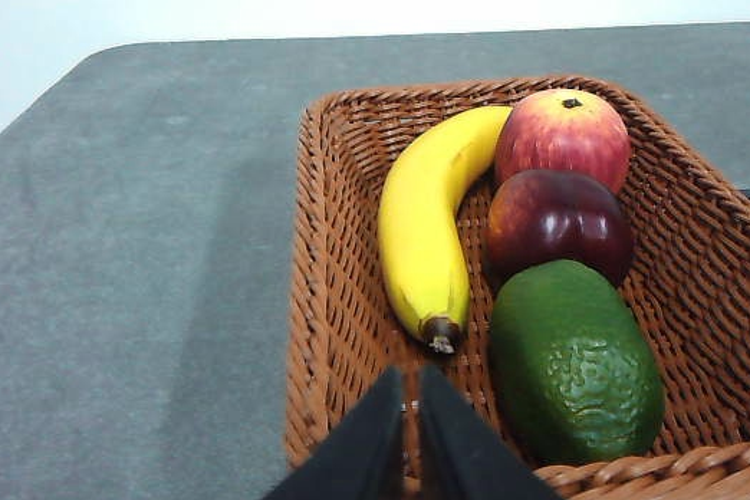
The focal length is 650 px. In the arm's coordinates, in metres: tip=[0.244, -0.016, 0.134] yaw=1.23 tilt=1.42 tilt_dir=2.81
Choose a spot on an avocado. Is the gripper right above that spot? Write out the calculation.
Avocado: pixel (575, 362)
Where the gripper would land: below the picture
Gap right in the picture ≈ 0.050 m
Gap up in the picture ≈ 0.069 m
Picture right, in the arm's axes = (cos(yaw), sin(yaw)) = (cos(1.23), sin(1.23)) = (0.334, 0.942)
Picture up, in the arm's axes = (-sin(yaw), cos(yaw)) = (-0.942, 0.334)
Move = gap right · picture right + gap up · picture up = 0.050 · (0.334, 0.942) + 0.069 · (-0.942, 0.334) = (-0.048, 0.070) m
New position = tip + move = (0.244, -0.016) + (-0.048, 0.070) = (0.196, 0.054) m
Length of the move = √((-0.048)² + 0.070²) = 0.085 m
Lined up (within 0.02 m)? 0.085 ≥ 0.02, so no
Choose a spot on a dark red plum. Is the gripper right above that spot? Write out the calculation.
Dark red plum: pixel (561, 220)
Where the gripper would land: below the picture
Gap right in the picture ≈ 0.061 m
Gap up in the picture ≈ 0.149 m
Picture right, in the arm's axes = (cos(yaw), sin(yaw)) = (cos(1.23), sin(1.23)) = (0.334, 0.942)
Picture up, in the arm's axes = (-sin(yaw), cos(yaw)) = (-0.942, 0.334)
Move = gap right · picture right + gap up · picture up = 0.061 · (0.334, 0.942) + 0.149 · (-0.942, 0.334) = (-0.120, 0.107) m
New position = tip + move = (0.244, -0.016) + (-0.120, 0.107) = (0.124, 0.091) m
Length of the move = √((-0.120)² + 0.107²) = 0.161 m
Lined up (within 0.02 m)? 0.161 ≥ 0.02, so no
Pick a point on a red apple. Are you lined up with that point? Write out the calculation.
Red apple: pixel (563, 138)
Where the gripper would land: below the picture
Gap right in the picture ≈ 0.073 m
Gap up in the picture ≈ 0.210 m
Picture right, in the arm's axes = (cos(yaw), sin(yaw)) = (cos(1.23), sin(1.23)) = (0.334, 0.942)
Picture up, in the arm's axes = (-sin(yaw), cos(yaw)) = (-0.942, 0.334)
Move = gap right · picture right + gap up · picture up = 0.073 · (0.334, 0.942) + 0.210 · (-0.942, 0.334) = (-0.173, 0.139) m
New position = tip + move = (0.244, -0.016) + (-0.173, 0.139) = (0.071, 0.123) m
Length of the move = √((-0.173)² + 0.139²) = 0.222 m
Lined up (within 0.02 m)? 0.222 ≥ 0.02, so no
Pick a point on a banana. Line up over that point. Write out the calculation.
Banana: pixel (430, 227)
Where the gripper would land: below the picture
Gap right in the picture ≈ 0.006 m
Gap up in the picture ≈ 0.162 m
Picture right, in the arm's axes = (cos(yaw), sin(yaw)) = (cos(1.23), sin(1.23)) = (0.334, 0.942)
Picture up, in the arm's axes = (-sin(yaw), cos(yaw)) = (-0.942, 0.334)
Move = gap right · picture right + gap up · picture up = 0.006 · (0.334, 0.942) + 0.162 · (-0.942, 0.334) = (-0.151, 0.060) m
New position = tip + move = (0.244, -0.016) + (-0.151, 0.060) = (0.093, 0.044) m
Length of the move = √((-0.151)² + 0.060²) = 0.162 m
Lined up before the move (within 0.02 m)? 0.162 ≥ 0.02, so no
